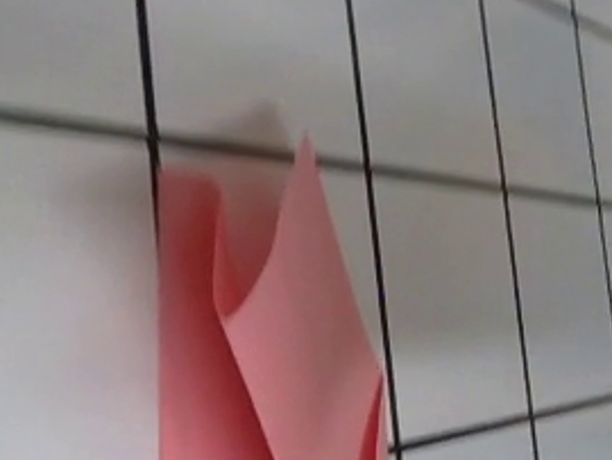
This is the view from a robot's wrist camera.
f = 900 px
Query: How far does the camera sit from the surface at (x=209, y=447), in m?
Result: 0.247 m
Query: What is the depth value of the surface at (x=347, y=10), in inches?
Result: 13.2 in
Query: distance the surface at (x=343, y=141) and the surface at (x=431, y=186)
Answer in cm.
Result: 5.6 cm
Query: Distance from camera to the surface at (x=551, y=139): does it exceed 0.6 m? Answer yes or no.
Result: No
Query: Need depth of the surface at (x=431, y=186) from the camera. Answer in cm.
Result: 35.9 cm
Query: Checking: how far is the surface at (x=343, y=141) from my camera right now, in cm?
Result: 32.0 cm
